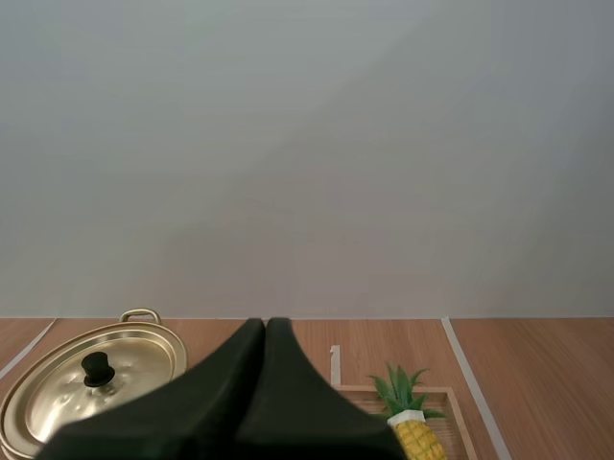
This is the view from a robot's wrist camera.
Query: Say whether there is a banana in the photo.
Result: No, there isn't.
Query: Can you tell how far pixel (25, 347) is from the camera? Use meters. A rough figure will do.
Result: approx. 0.54 m
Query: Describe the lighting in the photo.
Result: Rather dim, with soft shadows.
Query: Nearer to camera: the pineapple near (414, 434), or pixel (115, 101)?
Result: the pineapple near (414, 434)
Query: Which is further off, the pot lid near (91, 384) or pixel (257, 214)?
Result: pixel (257, 214)
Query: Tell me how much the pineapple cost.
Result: Can't tell from the photo.
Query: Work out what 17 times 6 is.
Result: 17 times 6 is 102.
